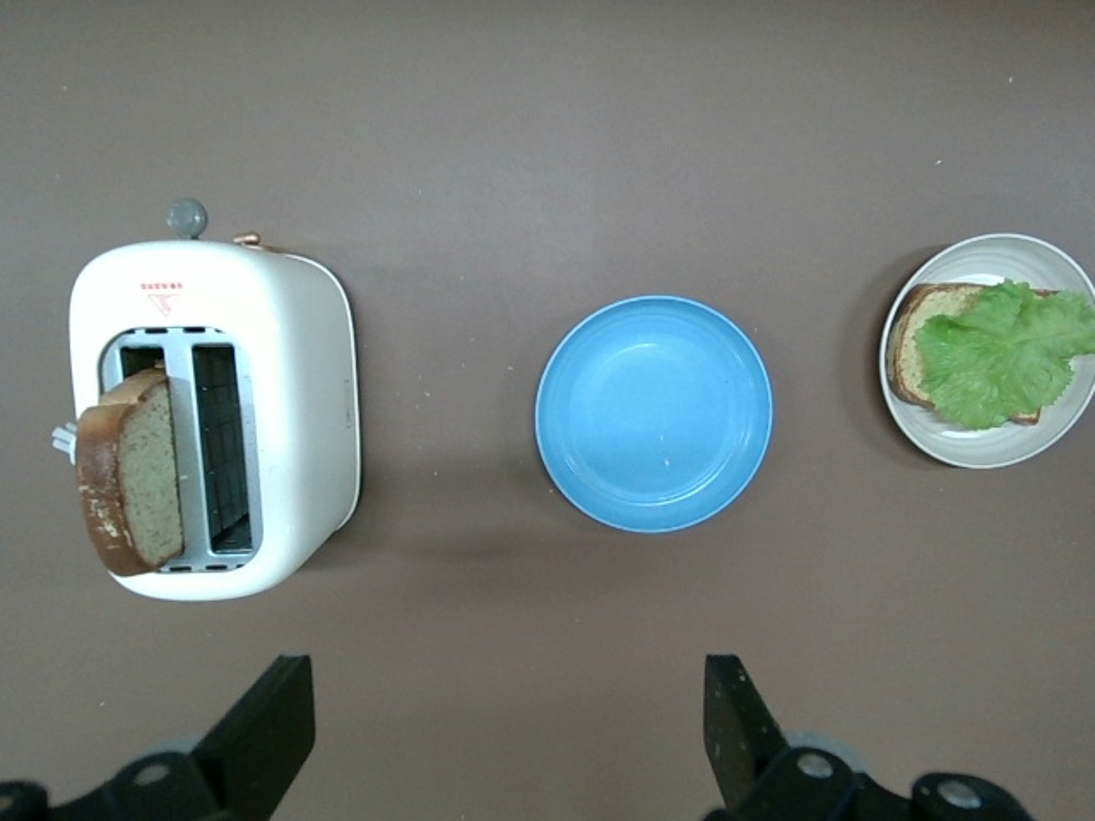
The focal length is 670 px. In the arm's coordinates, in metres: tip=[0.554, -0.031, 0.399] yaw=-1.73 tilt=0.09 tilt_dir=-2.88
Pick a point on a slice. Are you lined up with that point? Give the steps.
Slice: at (127, 474)
Spot straight below the gripper: (523, 409)
Offset right in the image ≈ -0.207 m
Offset up in the image ≈ 0.003 m
Image right, in the arm's axes = (cos(yaw), sin(yaw)) = (cos(-1.73), sin(-1.73)) = (-0.159, -0.987)
Image up, in the arm's axes = (-sin(yaw), cos(yaw)) = (0.987, -0.159)
Move = offset right × image right + offset up × image up = -0.207 × (-0.159, -0.987) + 0.003 × (0.987, -0.159) = (0.036, 0.204) m
Target = tip + move = (0.554, -0.031) + (0.036, 0.204) = (0.590, 0.173) m
Length of the move = √(0.036² + 0.204²) = 0.207 m
Lined up (within 0.02 m)? 0.207 ≥ 0.02, so no
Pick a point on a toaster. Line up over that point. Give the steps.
Toaster: at (245, 324)
Spot straight below the gripper: (523, 409)
Offset right in the image ≈ -0.161 m
Offset up in the image ≈ 0.080 m
Image right, in the arm's axes = (cos(yaw), sin(yaw)) = (cos(-1.73), sin(-1.73)) = (-0.159, -0.987)
Image up, in the arm's axes = (-sin(yaw), cos(yaw)) = (0.987, -0.159)
Move = offset right × image right + offset up × image up = -0.161 × (-0.159, -0.987) + 0.080 × (0.987, -0.159) = (0.105, 0.146) m
Target = tip + move = (0.554, -0.031) + (0.105, 0.146) = (0.659, 0.115) m
Length of the move = √(0.105² + 0.146²) = 0.180 m
Lined up already (within 0.02 m)? 0.180 ≥ 0.02, so no
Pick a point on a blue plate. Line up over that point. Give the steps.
Blue plate: at (656, 392)
Spot straight below the gripper: (523, 409)
Offset right in the image ≈ 0.114 m
Offset up in the image ≈ 0.012 m
Image right, in the arm's axes = (cos(yaw), sin(yaw)) = (cos(-1.73), sin(-1.73)) = (-0.159, -0.987)
Image up, in the arm's axes = (-sin(yaw), cos(yaw)) = (0.987, -0.159)
Move = offset right × image right + offset up × image up = 0.114 × (-0.159, -0.987) + 0.012 × (0.987, -0.159) = (-0.006, -0.114) m
Target = tip + move = (0.554, -0.031) + (-0.006, -0.114) = (0.548, -0.145) m
Length of the move = √((-0.006)² + (-0.114)²) = 0.114 m
Lined up already (within 0.02 m)? 0.114 ≥ 0.02, so no
